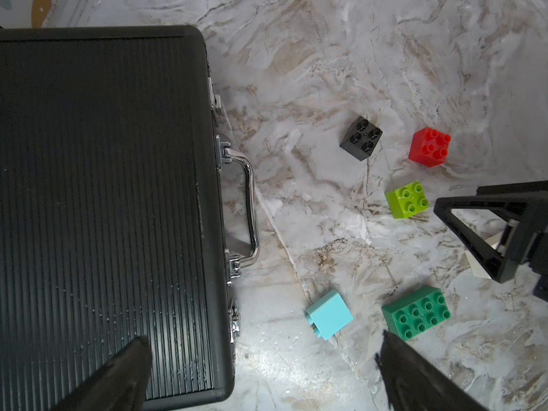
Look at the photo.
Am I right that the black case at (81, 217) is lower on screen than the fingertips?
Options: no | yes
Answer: no
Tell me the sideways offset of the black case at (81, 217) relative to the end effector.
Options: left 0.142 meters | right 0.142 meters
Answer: left 0.142 meters
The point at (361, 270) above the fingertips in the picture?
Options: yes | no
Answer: yes
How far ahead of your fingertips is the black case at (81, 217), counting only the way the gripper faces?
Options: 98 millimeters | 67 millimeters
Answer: 98 millimeters
